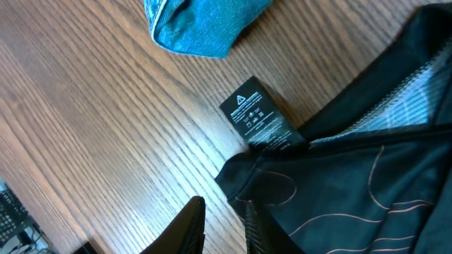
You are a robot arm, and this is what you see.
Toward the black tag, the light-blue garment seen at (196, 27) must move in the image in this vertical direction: down.
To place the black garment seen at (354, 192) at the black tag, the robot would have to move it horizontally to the left in the image.
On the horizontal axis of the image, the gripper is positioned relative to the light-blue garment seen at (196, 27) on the right.
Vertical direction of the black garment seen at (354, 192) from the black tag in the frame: down
